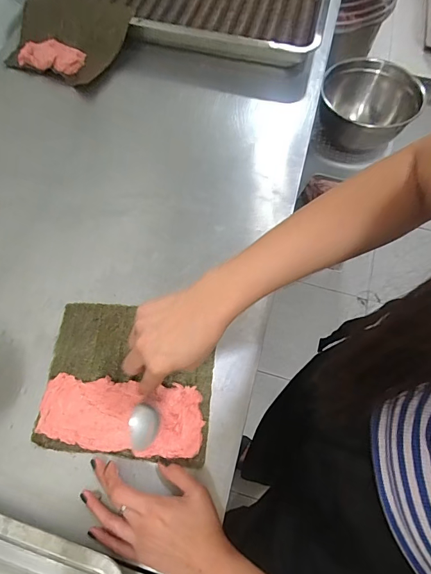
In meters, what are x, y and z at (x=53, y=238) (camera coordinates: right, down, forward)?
(-0.235, -0.069, 0.524)

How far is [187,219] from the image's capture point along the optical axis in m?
0.569

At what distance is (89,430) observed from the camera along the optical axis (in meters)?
0.397

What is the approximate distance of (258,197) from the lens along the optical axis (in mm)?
596

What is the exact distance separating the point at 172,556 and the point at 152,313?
23.2 cm

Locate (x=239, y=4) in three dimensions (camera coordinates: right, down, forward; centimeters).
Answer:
(4.2, -55.3, 79.9)

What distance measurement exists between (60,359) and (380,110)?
3.874 ft

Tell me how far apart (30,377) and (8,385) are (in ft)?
0.090

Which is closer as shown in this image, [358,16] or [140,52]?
[140,52]

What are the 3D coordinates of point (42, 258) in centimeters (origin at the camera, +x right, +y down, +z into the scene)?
(-24.5, -3.9, 50.5)

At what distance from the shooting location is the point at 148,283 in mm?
509

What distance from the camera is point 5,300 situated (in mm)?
468

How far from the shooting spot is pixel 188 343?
1.071ft

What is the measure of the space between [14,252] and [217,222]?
29.6 cm

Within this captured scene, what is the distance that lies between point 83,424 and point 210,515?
0.560 feet

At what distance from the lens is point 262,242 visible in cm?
34.9

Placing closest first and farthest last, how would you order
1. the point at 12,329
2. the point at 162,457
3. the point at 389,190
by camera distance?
the point at 389,190
the point at 162,457
the point at 12,329

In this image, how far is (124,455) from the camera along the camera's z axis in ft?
1.289

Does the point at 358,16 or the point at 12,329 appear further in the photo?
the point at 358,16

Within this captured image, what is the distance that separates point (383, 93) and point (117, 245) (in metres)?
1.015

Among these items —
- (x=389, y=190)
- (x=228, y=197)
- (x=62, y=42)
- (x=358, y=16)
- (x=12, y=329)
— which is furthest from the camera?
(x=358, y=16)

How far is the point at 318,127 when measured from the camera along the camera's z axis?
1.139m
